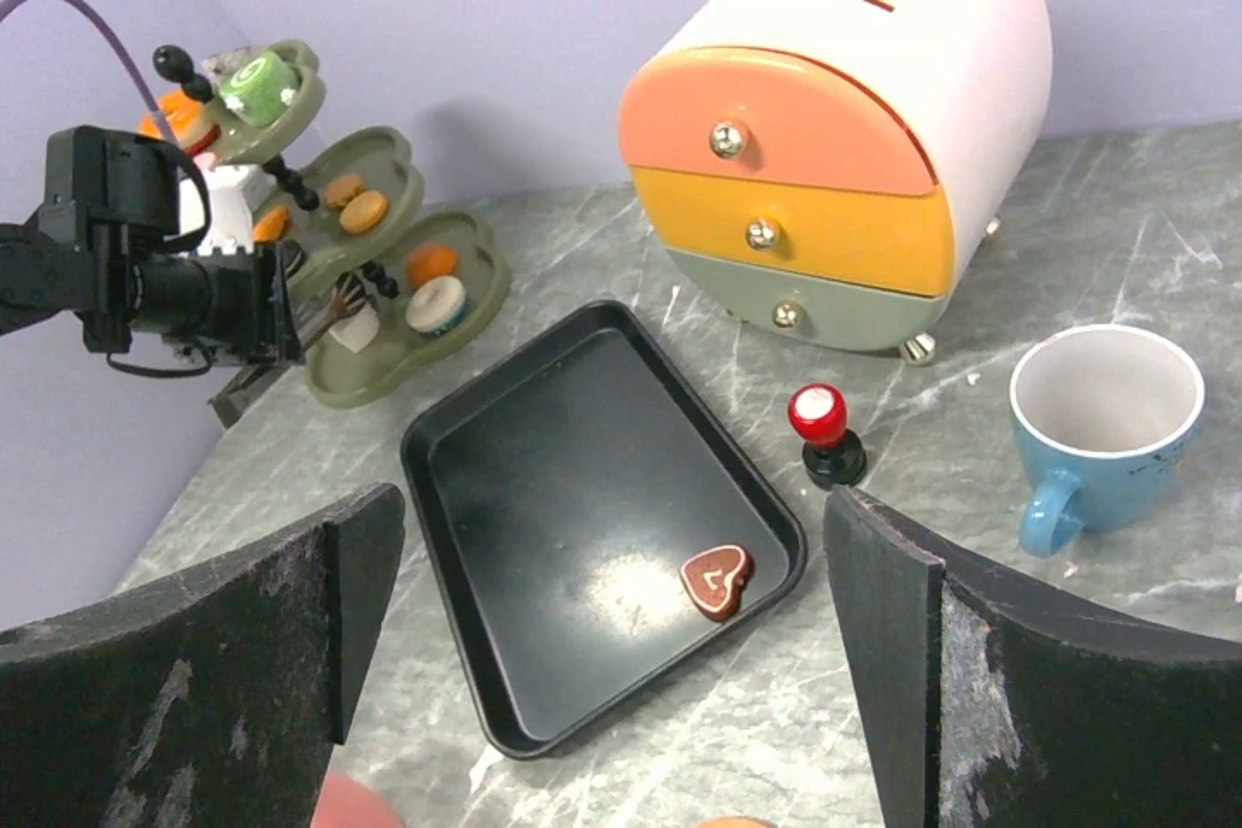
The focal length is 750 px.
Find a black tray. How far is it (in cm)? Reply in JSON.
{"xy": [582, 478], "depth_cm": 59.5}
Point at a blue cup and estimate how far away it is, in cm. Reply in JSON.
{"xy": [1106, 392], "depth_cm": 40.7}
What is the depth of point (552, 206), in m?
0.850
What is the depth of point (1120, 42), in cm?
54.6
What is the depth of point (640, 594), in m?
0.514
